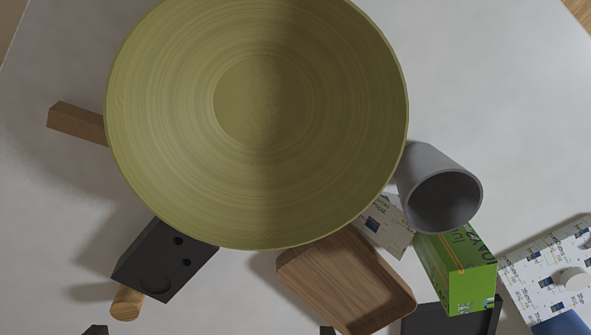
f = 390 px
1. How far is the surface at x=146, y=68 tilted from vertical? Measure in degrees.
About 45 deg
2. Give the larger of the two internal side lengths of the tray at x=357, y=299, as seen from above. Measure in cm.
About 18.5 cm
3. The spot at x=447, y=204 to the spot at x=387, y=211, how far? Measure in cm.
About 6.6 cm
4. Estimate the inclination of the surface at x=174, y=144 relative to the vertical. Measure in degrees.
About 52 deg
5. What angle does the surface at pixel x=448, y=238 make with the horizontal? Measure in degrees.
About 90 deg
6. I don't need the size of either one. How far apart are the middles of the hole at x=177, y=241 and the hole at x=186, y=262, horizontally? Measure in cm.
About 3.3 cm
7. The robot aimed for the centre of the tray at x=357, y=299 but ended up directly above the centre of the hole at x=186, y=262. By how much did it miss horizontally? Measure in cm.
About 21.3 cm
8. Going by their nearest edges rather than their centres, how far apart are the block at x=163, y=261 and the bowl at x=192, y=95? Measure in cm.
About 4.5 cm
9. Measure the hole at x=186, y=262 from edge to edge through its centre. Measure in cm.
About 1.2 cm
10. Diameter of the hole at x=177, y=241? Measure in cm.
About 1.2 cm
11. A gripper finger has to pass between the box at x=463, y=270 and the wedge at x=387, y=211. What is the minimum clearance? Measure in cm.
About 1.3 cm
